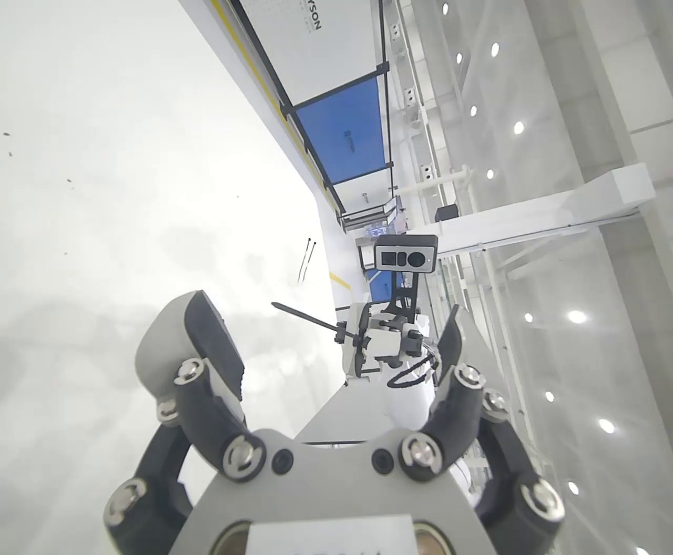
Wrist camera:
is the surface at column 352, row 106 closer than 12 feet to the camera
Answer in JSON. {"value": true}
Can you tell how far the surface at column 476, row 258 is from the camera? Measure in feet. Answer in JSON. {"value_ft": 13.5}
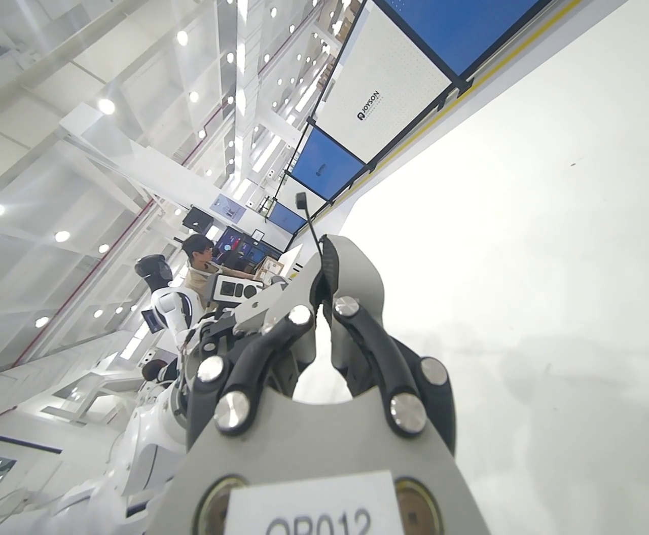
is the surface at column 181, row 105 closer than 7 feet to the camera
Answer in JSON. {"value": false}
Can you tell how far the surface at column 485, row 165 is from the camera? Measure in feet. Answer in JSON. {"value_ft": 1.0}
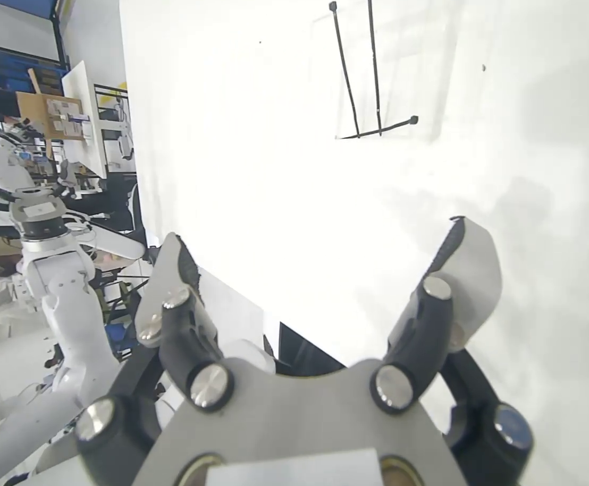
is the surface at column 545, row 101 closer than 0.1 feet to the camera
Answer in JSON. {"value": false}
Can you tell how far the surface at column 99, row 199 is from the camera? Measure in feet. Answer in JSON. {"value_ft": 7.3}
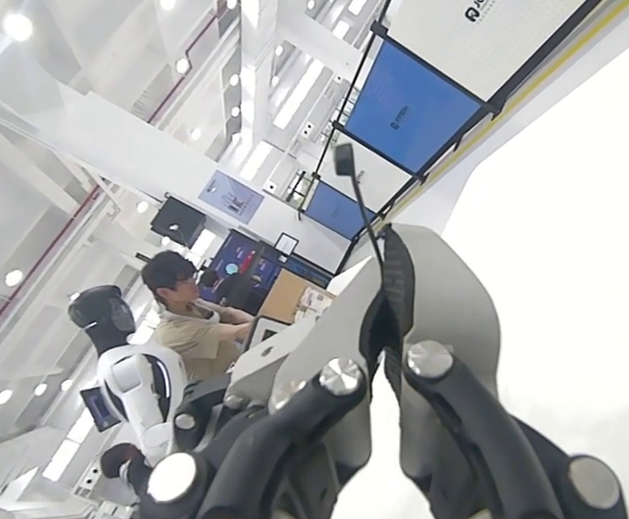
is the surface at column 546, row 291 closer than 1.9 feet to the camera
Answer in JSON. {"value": true}
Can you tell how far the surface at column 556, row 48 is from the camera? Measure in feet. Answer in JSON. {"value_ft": 6.7}
